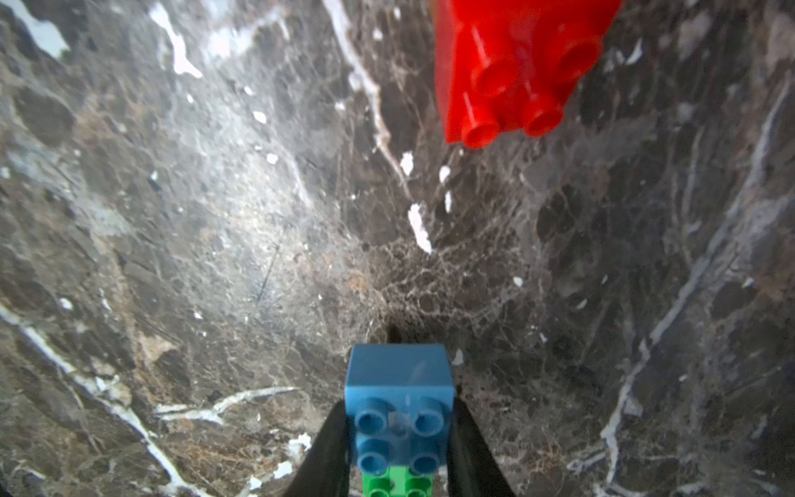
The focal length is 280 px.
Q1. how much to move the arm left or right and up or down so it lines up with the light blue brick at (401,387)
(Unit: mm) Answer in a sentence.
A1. Shift 2 millimetres right and 20 millimetres up.

